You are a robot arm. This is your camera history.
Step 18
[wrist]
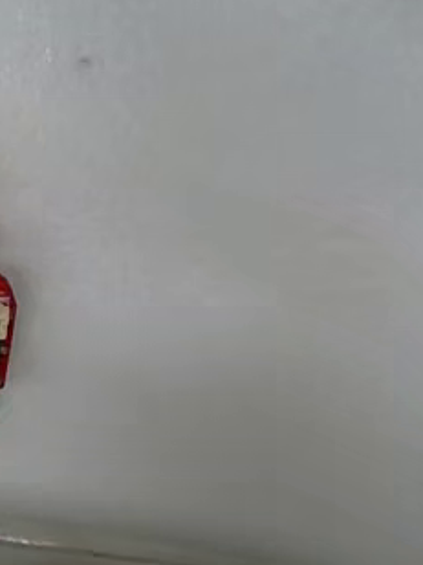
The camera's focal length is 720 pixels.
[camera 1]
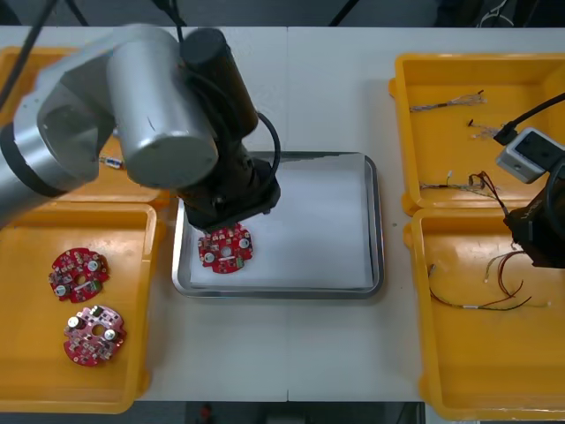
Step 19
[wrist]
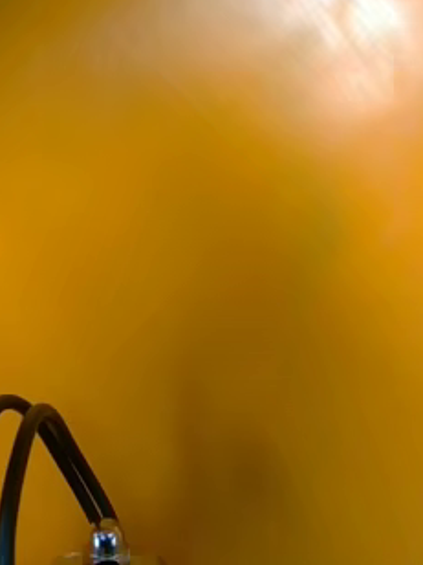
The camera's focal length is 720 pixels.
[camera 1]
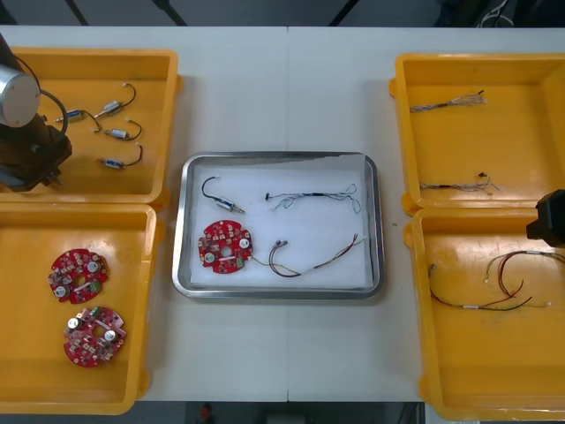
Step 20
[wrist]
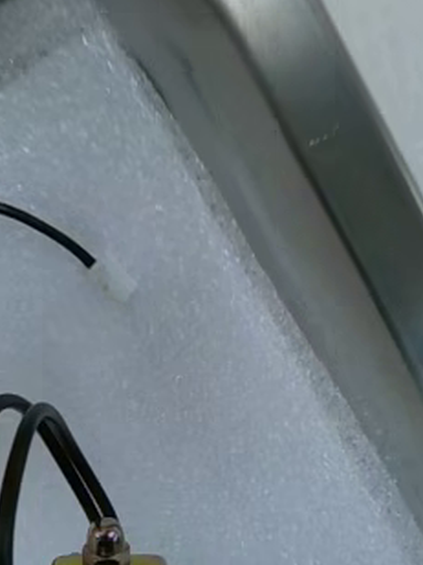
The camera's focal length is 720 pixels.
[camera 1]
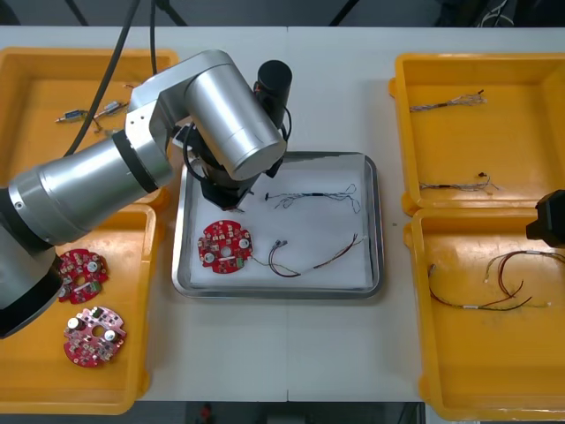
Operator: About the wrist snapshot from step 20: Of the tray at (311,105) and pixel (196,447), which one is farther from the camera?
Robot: pixel (196,447)
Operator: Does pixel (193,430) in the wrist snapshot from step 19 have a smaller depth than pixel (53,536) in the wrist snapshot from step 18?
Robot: yes
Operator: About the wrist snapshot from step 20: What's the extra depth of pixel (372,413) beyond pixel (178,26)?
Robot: about 3.3 centimeters
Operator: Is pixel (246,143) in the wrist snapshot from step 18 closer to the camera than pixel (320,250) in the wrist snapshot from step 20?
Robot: no
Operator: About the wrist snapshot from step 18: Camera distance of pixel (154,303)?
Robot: about 20.5 centimeters
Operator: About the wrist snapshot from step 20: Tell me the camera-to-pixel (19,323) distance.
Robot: about 11.9 centimeters
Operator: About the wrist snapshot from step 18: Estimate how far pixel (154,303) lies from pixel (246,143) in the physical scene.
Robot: about 5.1 centimeters
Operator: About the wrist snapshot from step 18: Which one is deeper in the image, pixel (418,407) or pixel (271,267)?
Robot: pixel (418,407)
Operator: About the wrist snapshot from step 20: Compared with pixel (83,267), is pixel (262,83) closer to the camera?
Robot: yes
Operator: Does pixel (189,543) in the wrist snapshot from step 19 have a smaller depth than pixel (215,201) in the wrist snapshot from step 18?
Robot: yes
